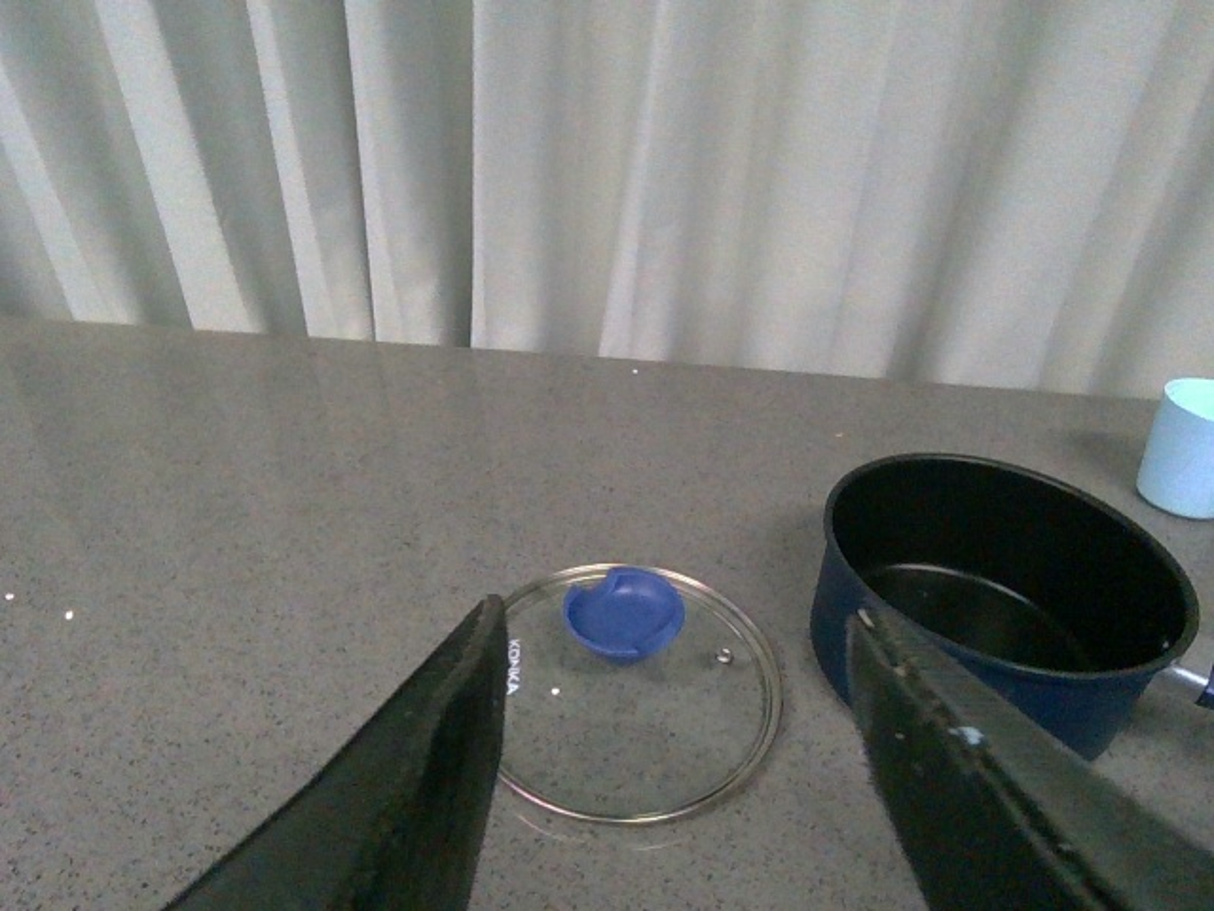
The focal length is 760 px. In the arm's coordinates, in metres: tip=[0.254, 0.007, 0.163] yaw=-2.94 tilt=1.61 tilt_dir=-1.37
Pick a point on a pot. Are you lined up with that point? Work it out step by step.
Pot: at (1027, 577)
Spot straight below the gripper: below the image
Error right in the image: about 0.250 m
Error up in the image: about 0.285 m
Image right, in the arm's axes = (cos(yaw), sin(yaw)) = (cos(-2.94), sin(-2.94)) = (-0.980, -0.200)
Image up, in the arm's axes = (-sin(yaw), cos(yaw)) = (0.200, -0.980)
Move = error right * image right + error up * image up = 0.250 * (-0.980, -0.200) + 0.285 * (0.200, -0.980) = (-0.188, -0.329) m
New position = tip + move = (0.254, 0.007) + (-0.188, -0.329) = (0.066, -0.322) m
Length of the move = sqrt((-0.188)^2 + (-0.329)^2) = 0.379 m
Lined up (within 0.02 m)? 0.379 >= 0.02, so no
